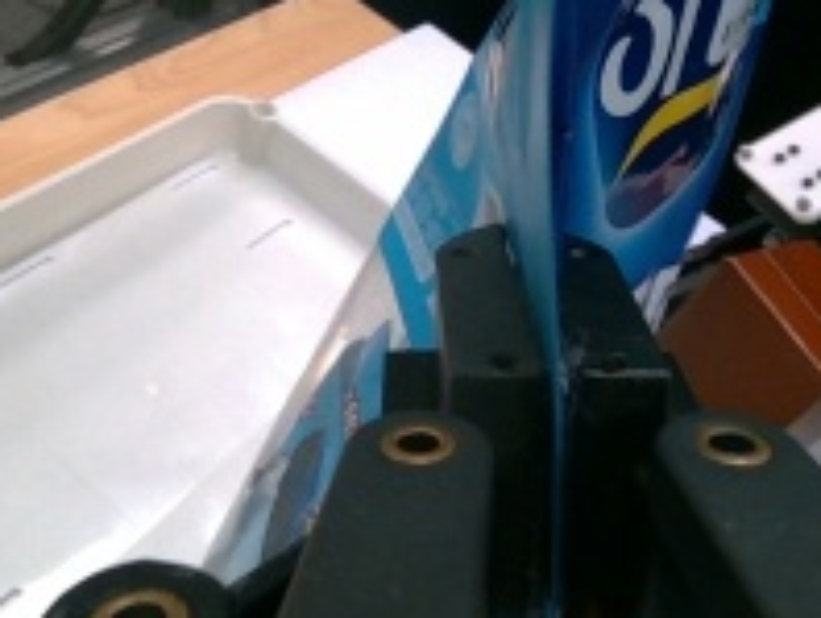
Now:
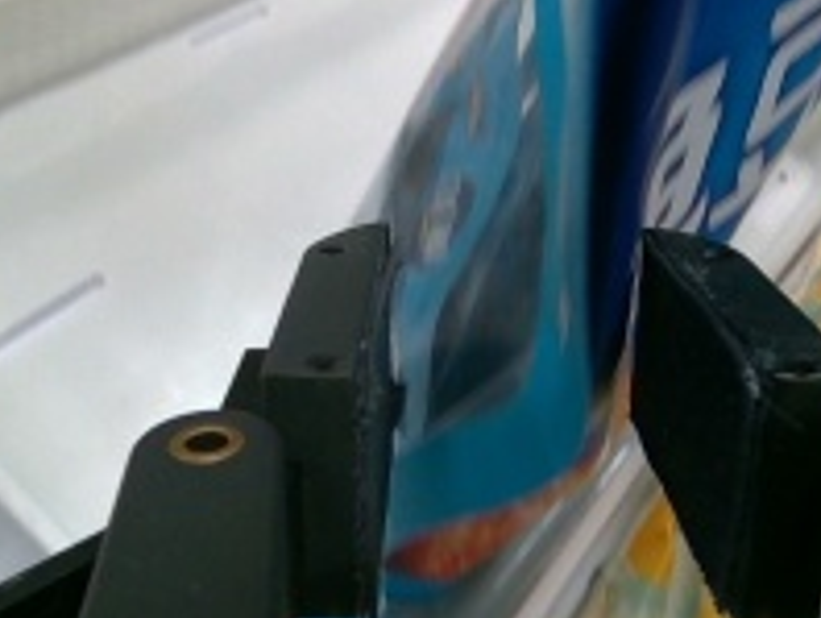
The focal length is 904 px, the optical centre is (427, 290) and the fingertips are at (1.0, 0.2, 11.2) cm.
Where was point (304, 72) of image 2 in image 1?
[77, 305]
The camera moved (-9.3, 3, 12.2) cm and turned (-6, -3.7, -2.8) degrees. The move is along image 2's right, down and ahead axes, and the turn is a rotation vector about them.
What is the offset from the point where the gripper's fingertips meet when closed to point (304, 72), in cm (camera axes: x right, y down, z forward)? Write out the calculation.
In image 1: (77, 305)
Lens distortion: small
Corrected for the turn = (77, 305) rotated by (6, 3.7, 2.8) degrees = (143, 195)
Disparity in x = 143 - 304 = -161 px
Pixels from centre = 143 - 427 = -284 px
Depth = (focal length * move right - pixels from centre * move ahead) / disparity = (904 * (-9.3) - (-284) * 12.2) / (-161) = (-8407.2 - (-3464.8)) / (-161) = -4942.4 / (-161) = 30.7 cm
Right of the camera = (x - centre x) * depth / focal length = (304 - 427) * 30.7 / 904 = -4.2 cm
Down from the camera = (y - centre y) * depth / focal length = (72 - 290) * 30.7 / 904 = -7.4 cm
Offset = (right, down, depth) - fingertips = (-4.2, -7.4, 30.7) - (1.0, 0.2, 11.2) = (-5.2, -7.6, 19.5) cm
If I closed now, would that point be between the fingertips? no
